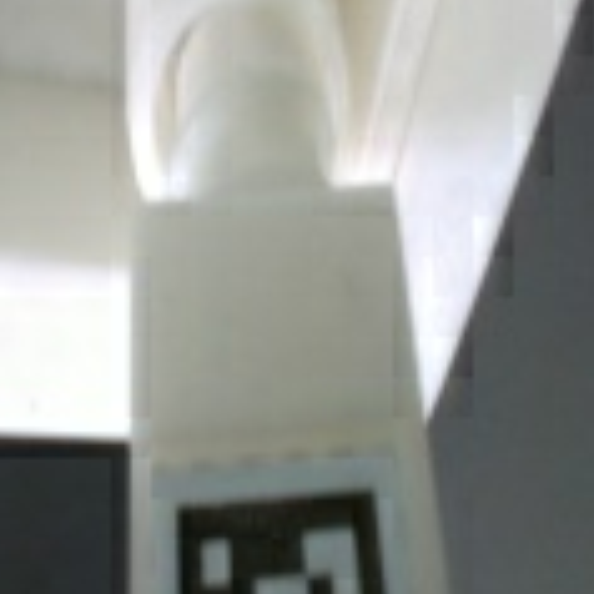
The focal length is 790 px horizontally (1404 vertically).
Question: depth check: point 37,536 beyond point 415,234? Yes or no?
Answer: Yes

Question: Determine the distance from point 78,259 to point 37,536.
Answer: ~3.7 in

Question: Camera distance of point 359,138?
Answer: ~5.0 in

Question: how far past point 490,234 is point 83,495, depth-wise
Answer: ~2.4 in

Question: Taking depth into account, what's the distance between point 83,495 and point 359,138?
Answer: ~4.2 in

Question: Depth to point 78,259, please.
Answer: ~4.9 in

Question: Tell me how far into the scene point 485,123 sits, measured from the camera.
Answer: ~5.0 in

